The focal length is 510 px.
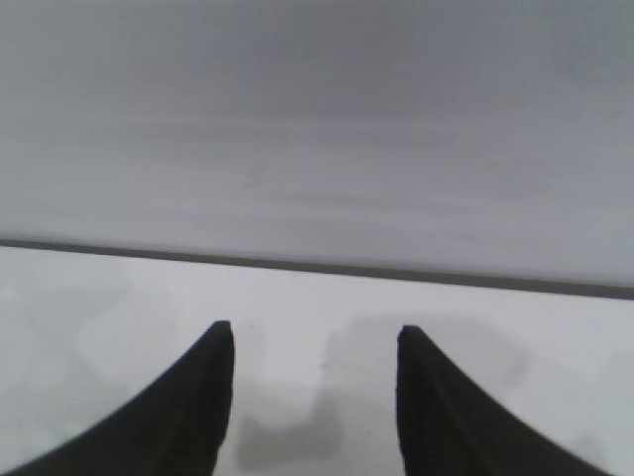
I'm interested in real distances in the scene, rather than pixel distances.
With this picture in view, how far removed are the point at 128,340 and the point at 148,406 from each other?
24.9 centimetres

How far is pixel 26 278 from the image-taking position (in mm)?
364

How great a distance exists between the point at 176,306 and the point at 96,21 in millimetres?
167

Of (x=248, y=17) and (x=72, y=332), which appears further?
(x=72, y=332)

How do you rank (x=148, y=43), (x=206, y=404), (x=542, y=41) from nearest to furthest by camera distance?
1. (x=206, y=404)
2. (x=542, y=41)
3. (x=148, y=43)

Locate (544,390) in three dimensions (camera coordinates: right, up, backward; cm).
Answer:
(10.8, -7.9, -24.7)

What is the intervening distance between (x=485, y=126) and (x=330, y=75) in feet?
0.252

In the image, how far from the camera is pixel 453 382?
94 millimetres

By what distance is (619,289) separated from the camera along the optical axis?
31.2cm

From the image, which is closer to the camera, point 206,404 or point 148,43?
point 206,404

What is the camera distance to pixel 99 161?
324 mm

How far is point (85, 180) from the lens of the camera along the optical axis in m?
0.347

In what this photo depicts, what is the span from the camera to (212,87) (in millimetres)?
249

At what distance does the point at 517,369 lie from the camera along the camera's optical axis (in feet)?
0.837

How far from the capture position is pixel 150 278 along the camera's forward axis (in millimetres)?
337

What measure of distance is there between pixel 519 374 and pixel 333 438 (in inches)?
3.83

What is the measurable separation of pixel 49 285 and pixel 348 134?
0.240 m

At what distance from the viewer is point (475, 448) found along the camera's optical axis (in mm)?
74

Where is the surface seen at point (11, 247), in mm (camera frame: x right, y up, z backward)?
(-253, -17, -421)

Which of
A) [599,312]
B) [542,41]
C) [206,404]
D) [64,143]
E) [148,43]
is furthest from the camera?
[64,143]

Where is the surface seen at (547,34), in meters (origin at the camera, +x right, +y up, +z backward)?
(0.086, 0.073, -0.194)

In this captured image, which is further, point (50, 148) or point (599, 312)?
point (50, 148)

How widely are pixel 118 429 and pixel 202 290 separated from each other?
252 mm
